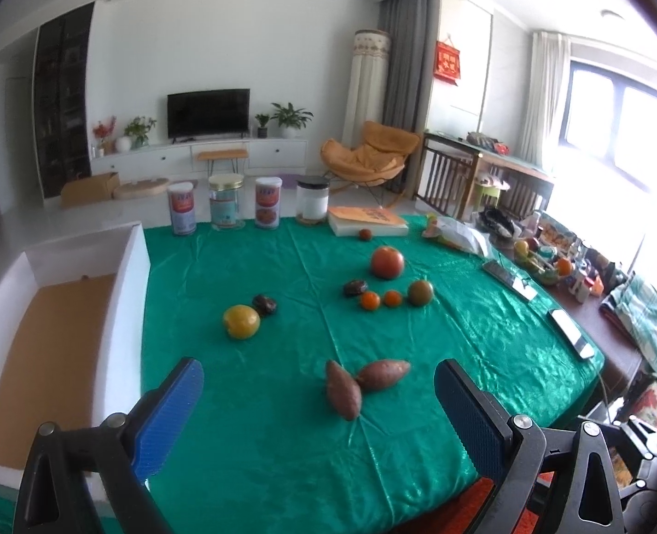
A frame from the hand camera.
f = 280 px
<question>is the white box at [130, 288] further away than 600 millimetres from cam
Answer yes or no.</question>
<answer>No</answer>
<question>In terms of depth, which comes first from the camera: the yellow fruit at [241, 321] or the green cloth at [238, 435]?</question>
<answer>The green cloth</answer>
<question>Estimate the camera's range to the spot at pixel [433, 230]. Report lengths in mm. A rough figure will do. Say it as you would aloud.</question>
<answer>Seven hundred twenty-eight millimetres</answer>
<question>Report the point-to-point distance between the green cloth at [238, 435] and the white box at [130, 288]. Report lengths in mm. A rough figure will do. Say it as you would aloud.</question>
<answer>Two hundred fifty-five millimetres</answer>
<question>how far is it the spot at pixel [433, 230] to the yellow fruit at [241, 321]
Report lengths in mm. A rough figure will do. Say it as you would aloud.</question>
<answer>Five hundred sixty-three millimetres</answer>
